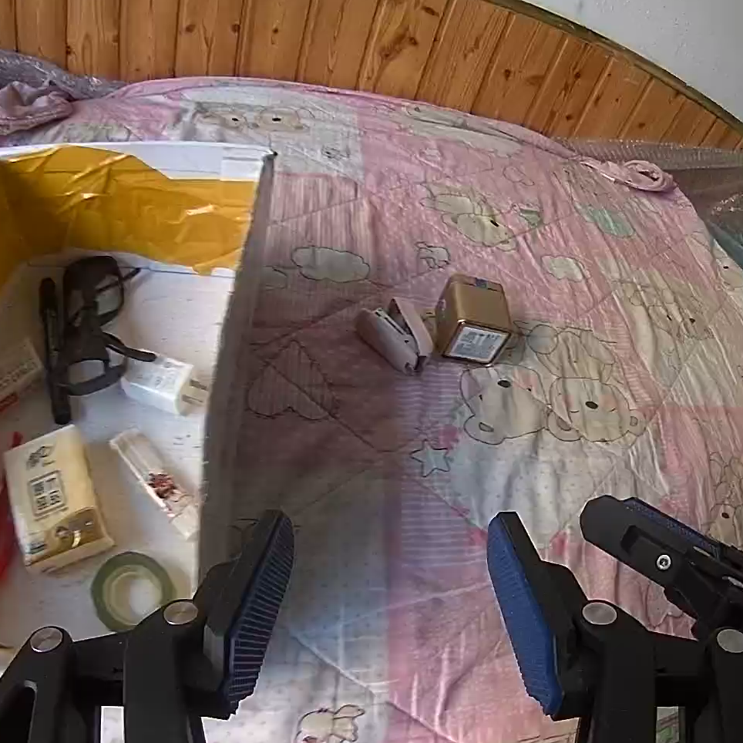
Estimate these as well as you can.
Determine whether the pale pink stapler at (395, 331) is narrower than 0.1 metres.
Yes.

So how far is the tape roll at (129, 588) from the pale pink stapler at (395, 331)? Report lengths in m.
0.25

